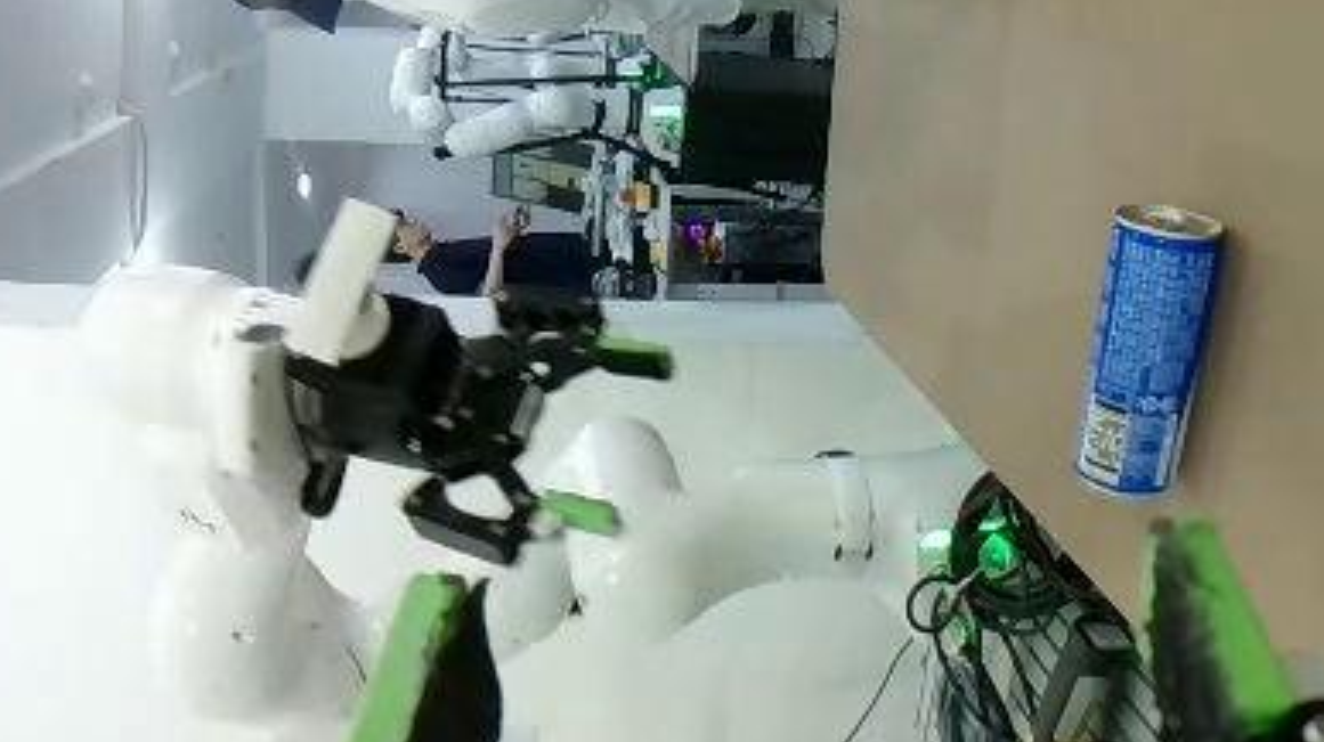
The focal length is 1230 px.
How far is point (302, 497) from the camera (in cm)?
59.5
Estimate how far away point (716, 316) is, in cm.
220.6
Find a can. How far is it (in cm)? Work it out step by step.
Pixel: (1147, 350)
Edge pixels: (1094, 342), (1202, 361)
Apparent size = √((1202 - 1094)² + (361 - 342)²) = 110 px
Actual size ≈ 5.2 cm
Distance = focal length × actual size / apparent size = 1230 × 5.2 / 110 = 58.1 cm
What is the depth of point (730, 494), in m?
1.012
